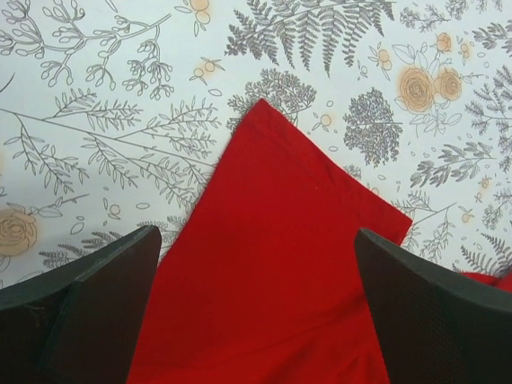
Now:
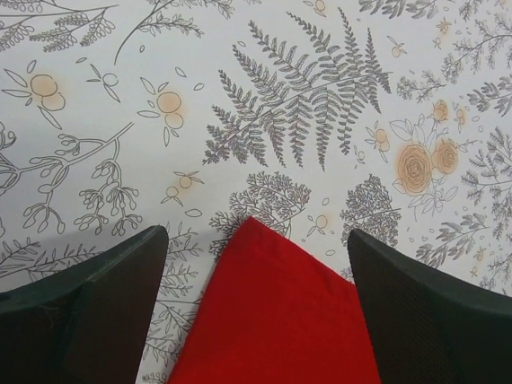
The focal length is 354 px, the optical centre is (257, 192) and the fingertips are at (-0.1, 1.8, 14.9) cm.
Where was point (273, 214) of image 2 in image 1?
[282, 106]
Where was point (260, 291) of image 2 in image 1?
[268, 167]
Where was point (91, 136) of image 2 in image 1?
[138, 20]
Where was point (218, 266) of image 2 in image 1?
[233, 140]
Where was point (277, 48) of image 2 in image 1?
out of view
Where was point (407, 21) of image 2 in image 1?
out of view
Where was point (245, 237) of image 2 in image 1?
[258, 119]
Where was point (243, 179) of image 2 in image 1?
[258, 72]
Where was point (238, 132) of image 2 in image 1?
[254, 33]
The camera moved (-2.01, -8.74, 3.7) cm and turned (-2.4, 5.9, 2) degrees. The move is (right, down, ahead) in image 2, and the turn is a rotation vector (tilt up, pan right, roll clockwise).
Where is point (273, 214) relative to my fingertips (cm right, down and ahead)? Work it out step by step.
In image 1: (282, 106)
Lens distortion: small
With the camera's turn undone = (282, 106) rotated by (2.4, -5.9, -2) degrees = (242, 90)
Parallax in y = 90 − 214 = -124 px
Pixels from centre = 90 − 192 = -102 px
Depth = (focal length × move down − pixels from centre × move ahead) ÷ parallax = (354 × (-8.74) − (-102) × 3.7) ÷ (-124) = (-3093.96 − (-377.4)) ÷ (-124) = -2716.56 ÷ (-124) = 21.9 cm
Right of the camera = (x − centre x) × depth ÷ focal length = (273 − 257) × 21.9 ÷ 354 = 1.0 cm
Down from the camera = (y − centre y) × depth ÷ focal length = (214 − 192) × 21.9 ÷ 354 = 1.4 cm
From the fingertips = (right, down, depth) − fingertips = (1.0, 1.4, 21.9) − (-0.1, 1.8, 14.9) = (1.1, -0.4, 7.0) cm
Would closing now pinch that exact spot? no
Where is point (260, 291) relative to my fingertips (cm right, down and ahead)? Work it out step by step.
In image 1: (268, 167)
Lens distortion: small
With the camera's turn undone = (268, 167) rotated by (2.4, -5.9, -2) degrees = (230, 152)
Parallax in y = 152 − 291 = -139 px
Pixels from centre = 152 − 192 = -40 px
Depth = (focal length × move down − pixels from centre × move ahead) ÷ parallax = (354 × (-8.74) − (-40) × 3.7) ÷ (-139) = (-3093.96 − (-148)) ÷ (-139) = -2945.96 ÷ (-139) = 21.2 cm
Right of the camera = (x − centre x) × depth ÷ focal length = (260 − 257) × 21.2 ÷ 354 = 0.2 cm
Down from the camera = (y − centre y) × depth ÷ focal length = (291 − 192) × 21.2 ÷ 354 = 5.9 cm
From the fingertips = (right, down, depth) − fingertips = (0.2, 5.9, 21.2) − (-0.1, 1.8, 14.9) = (0.3, 4.1, 6.3) cm
Would closing now pinch that exact spot? no
